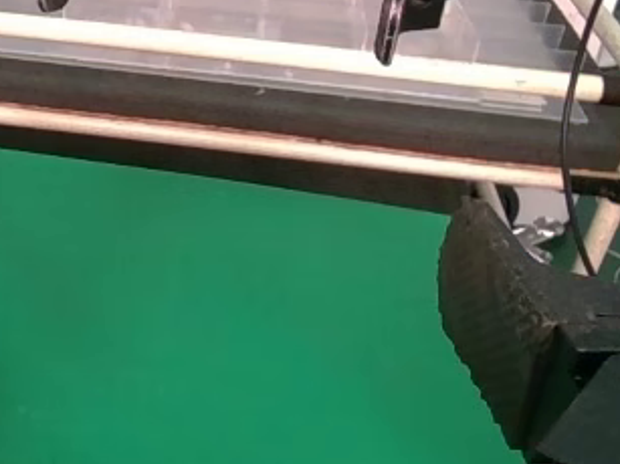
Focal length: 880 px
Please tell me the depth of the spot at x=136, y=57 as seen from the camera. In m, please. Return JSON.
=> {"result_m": 1.062}
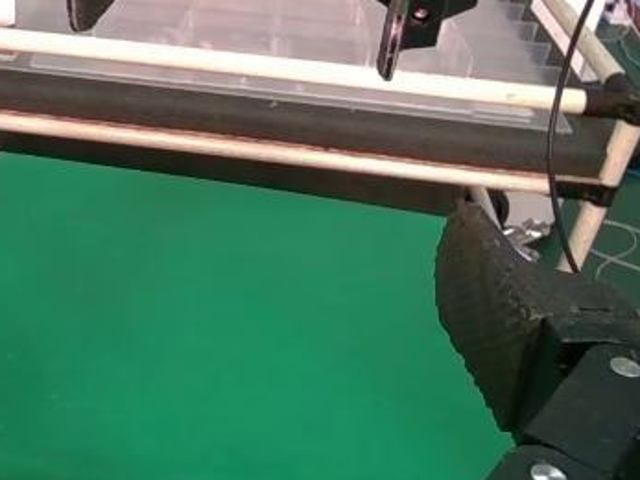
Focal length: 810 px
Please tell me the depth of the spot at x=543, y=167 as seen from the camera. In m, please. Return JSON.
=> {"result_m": 1.061}
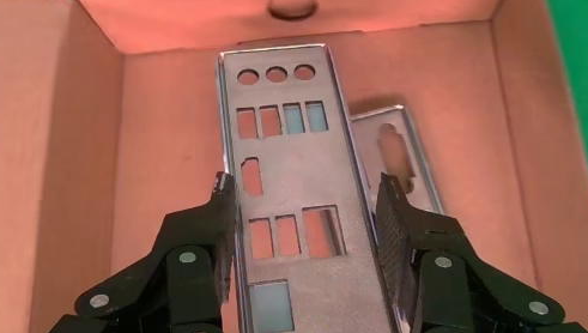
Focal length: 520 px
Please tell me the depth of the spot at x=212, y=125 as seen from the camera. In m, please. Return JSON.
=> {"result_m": 0.238}
